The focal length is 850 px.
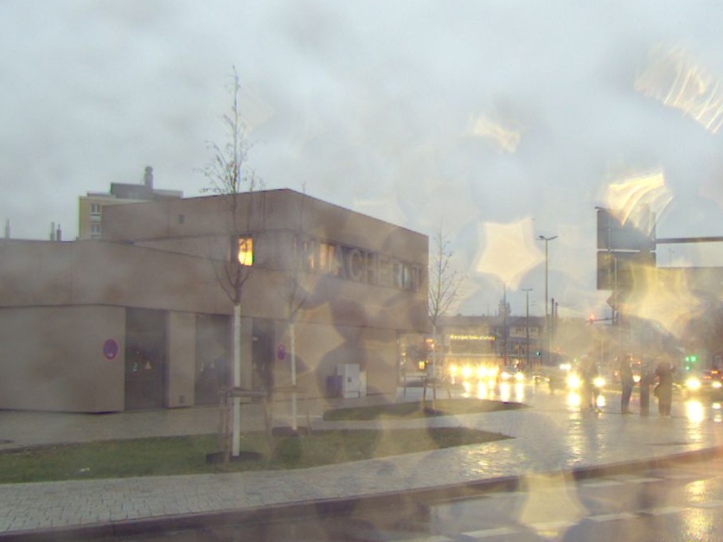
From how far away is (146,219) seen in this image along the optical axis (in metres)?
34.8

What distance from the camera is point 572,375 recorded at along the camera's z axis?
27626 mm

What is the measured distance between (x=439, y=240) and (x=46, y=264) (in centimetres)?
1137

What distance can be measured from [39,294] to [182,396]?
201 inches

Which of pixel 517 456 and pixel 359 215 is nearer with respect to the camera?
pixel 517 456

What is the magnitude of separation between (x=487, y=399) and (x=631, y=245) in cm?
670

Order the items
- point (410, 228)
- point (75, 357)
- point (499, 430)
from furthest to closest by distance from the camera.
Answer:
point (410, 228)
point (75, 357)
point (499, 430)

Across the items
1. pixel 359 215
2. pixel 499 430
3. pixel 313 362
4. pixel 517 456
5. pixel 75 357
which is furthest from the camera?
pixel 359 215

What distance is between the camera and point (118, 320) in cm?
2408

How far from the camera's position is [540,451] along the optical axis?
40.5 ft

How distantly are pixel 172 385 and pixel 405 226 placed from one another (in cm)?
1759

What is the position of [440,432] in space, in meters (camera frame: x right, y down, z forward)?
(1.59, 3.10, 16.76)

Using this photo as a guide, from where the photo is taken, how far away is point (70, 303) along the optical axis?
77.9ft

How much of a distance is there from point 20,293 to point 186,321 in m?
4.69

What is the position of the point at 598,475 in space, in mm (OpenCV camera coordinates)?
(2939, 2428, 10226)

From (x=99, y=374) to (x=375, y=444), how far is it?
11.3 m

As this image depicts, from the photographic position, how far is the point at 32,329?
24.5 m

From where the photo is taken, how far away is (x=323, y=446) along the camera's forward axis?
47.5ft

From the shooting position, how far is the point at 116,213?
117 feet

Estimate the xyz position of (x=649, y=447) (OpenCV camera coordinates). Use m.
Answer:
(4.41, 2.60, 12.67)

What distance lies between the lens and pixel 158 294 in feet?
83.6

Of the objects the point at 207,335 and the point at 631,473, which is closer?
the point at 631,473

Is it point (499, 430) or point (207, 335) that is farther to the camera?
point (207, 335)
